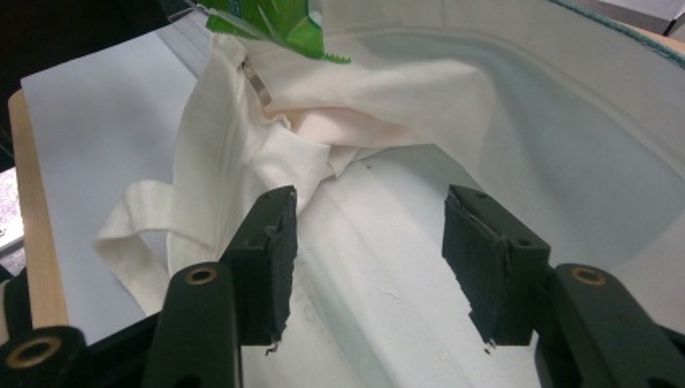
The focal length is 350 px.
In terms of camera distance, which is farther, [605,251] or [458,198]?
[605,251]

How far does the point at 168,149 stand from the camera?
1.008ft

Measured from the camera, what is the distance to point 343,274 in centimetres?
21.5

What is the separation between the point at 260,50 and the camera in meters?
0.227

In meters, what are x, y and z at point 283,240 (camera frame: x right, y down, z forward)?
(-0.014, 0.012, 0.087)

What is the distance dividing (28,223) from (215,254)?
8.16 inches

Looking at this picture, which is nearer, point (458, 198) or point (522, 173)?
point (458, 198)

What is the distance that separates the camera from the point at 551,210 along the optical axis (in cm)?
17.9

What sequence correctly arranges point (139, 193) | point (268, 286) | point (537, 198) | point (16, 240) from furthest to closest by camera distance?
point (16, 240), point (537, 198), point (139, 193), point (268, 286)

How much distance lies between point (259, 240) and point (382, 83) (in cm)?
15.4

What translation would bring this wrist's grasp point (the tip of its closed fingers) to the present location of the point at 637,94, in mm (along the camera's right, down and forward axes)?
(101, -43, 17)

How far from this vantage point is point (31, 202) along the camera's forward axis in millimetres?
289

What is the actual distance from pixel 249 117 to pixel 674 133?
0.211 meters

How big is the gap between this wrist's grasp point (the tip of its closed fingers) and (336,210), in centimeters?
13.2

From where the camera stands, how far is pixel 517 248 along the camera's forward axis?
71 mm

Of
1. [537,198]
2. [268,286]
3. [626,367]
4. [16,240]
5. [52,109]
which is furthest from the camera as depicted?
[16,240]

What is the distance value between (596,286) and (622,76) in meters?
0.109

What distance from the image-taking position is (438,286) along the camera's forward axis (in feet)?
0.667

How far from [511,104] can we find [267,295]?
0.524 feet

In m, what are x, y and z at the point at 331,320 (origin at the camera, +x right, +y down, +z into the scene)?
(-0.006, 0.072, 0.199)

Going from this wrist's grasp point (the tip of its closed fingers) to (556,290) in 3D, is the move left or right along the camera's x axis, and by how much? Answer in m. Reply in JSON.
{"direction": "right", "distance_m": 0.032}

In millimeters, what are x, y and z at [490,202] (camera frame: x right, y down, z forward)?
(39, 3, 92)

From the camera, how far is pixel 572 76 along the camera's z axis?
150 millimetres

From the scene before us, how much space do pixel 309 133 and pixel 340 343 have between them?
0.427 ft

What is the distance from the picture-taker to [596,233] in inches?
6.73

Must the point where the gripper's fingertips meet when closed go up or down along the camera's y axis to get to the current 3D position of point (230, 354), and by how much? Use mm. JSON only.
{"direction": "down", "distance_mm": 17}

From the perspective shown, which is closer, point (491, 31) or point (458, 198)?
point (458, 198)
